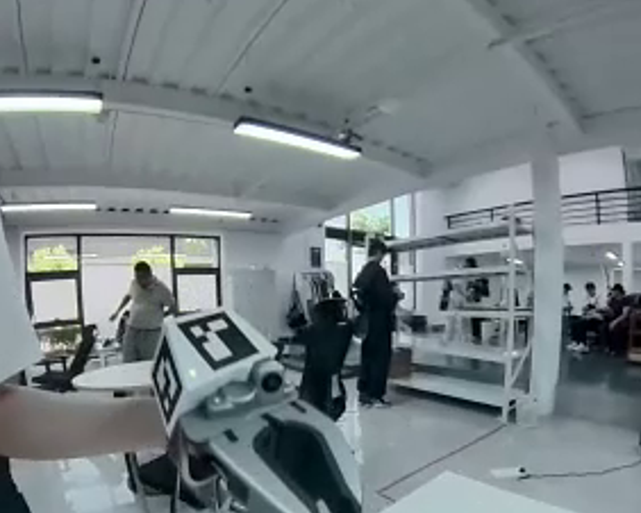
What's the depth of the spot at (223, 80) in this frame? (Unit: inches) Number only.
107.9

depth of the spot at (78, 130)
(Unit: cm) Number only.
301.6

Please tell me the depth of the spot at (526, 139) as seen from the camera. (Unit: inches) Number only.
122.4

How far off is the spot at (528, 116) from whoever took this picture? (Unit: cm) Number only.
288.2

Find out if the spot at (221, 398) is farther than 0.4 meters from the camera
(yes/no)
No.

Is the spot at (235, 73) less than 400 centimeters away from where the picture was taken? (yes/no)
Yes.

